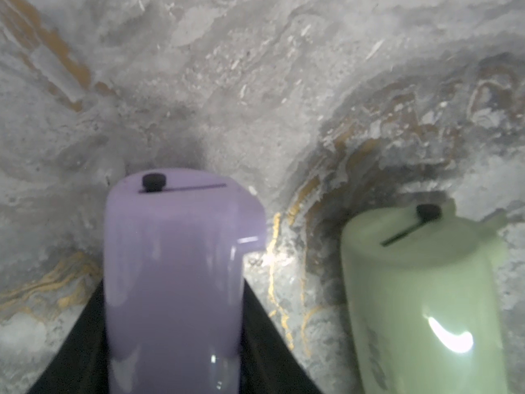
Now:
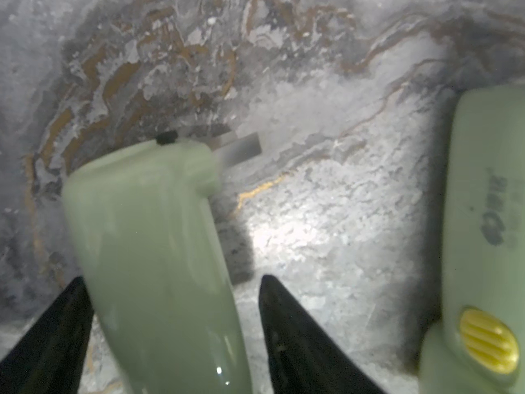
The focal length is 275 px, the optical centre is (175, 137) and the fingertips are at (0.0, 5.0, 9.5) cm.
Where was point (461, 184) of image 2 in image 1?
out of view
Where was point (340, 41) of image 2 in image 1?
out of view
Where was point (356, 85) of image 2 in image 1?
out of view
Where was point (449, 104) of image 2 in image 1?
out of view
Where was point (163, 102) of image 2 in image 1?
[394, 171]
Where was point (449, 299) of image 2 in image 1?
out of view
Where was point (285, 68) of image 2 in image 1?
[498, 144]
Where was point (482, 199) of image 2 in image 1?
out of view
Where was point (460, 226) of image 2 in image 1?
out of view
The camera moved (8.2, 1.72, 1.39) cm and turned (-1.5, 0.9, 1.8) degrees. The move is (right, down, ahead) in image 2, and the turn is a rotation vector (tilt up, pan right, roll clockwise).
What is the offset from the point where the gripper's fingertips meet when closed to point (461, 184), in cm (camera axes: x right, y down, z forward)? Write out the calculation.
Match in image 1: out of view, so can't triangulate
Depth by eye ≈ 8.9 cm
Right of the camera = (x − centre x) × depth / focal length = (461 − 175) × 8.9 / 275 = 9.3 cm
Down from the camera = (y − centre y) × depth / focal length = (184 − 137) × 8.9 / 275 = 1.5 cm
From the fingertips = (right, down, depth) − fingertips = (9.3, 1.5, 8.9) − (0.0, 5.0, 9.5) = (9.3, -3.5, -0.6) cm
Between the fingers? no
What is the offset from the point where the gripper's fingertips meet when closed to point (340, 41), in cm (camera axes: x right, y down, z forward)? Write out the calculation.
Match in image 1: out of view, so can't triangulate
Depth by eye ≈ 8.9 cm
Right of the camera ≈ 5.4 cm
Down from the camera ≈ -2.9 cm
From the fingertips = (right, down, depth) − fingertips = (5.4, -2.9, 8.9) − (0.0, 5.0, 9.5) = (5.4, -7.9, -0.6) cm
Between the fingers? no
